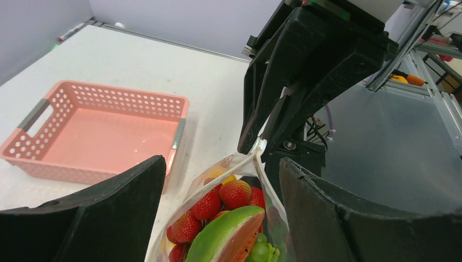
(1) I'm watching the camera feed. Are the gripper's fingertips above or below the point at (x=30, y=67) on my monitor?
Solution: below
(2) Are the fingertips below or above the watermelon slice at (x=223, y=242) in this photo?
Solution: above
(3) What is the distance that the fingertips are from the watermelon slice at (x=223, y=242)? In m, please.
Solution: 0.102 m
